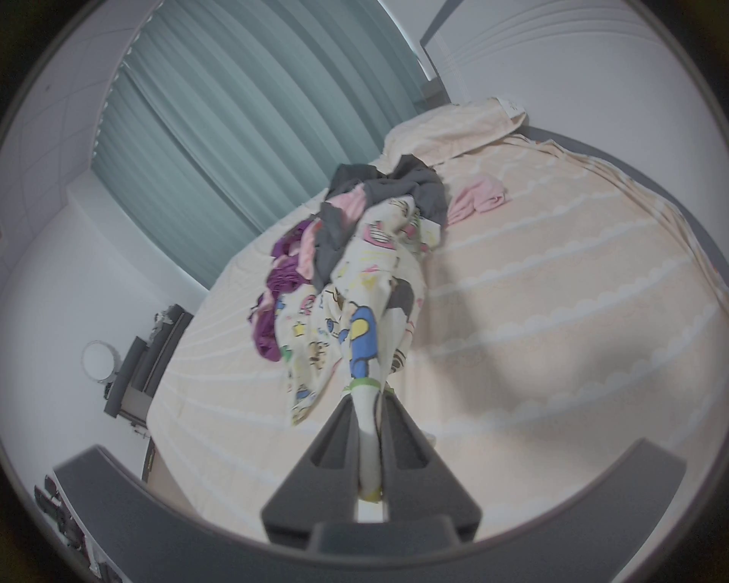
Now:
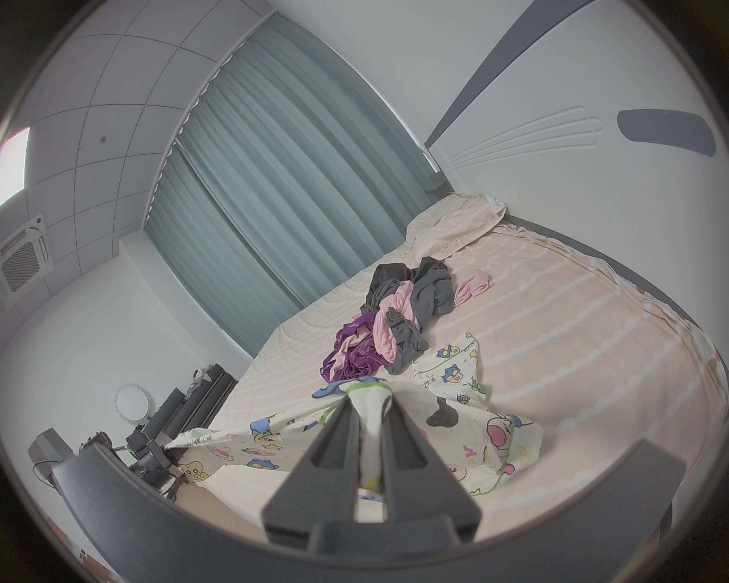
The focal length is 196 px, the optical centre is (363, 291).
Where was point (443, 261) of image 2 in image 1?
[431, 167]
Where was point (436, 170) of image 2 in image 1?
[431, 77]
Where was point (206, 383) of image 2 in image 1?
[167, 327]
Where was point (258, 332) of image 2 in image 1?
[216, 266]
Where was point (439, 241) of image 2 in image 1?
[428, 141]
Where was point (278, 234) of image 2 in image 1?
[230, 148]
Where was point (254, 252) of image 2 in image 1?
[204, 172]
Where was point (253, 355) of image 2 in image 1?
[214, 291]
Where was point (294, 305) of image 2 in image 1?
[251, 233]
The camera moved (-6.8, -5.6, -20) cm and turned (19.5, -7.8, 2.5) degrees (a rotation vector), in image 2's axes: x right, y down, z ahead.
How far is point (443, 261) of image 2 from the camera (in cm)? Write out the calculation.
Match in image 1: (431, 167)
Lens distortion: too large to triangulate
Depth ≈ 72.2 cm
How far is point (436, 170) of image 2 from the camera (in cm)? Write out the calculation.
Match in image 1: (431, 77)
Lens distortion: too large to triangulate
Depth ≈ 129.8 cm
